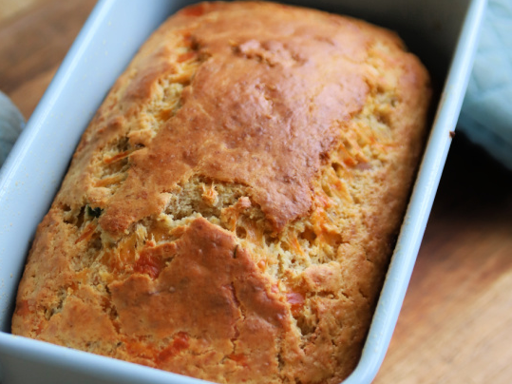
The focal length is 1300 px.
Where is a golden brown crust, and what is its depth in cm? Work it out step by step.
Position in the image: (235, 201)
Endpoints: (98, 352), (386, 32)
Size in the image = sqrt((386 - 98)^2 + (352 - 32)^2) = 431 px
Physical size: about 14.5 cm
Depth = focal length * physical size / size in the image = 1300 * 14.5 / 431 = 43.7 cm
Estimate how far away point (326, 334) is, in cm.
42.0
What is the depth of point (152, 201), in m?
0.433
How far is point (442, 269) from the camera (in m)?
0.525
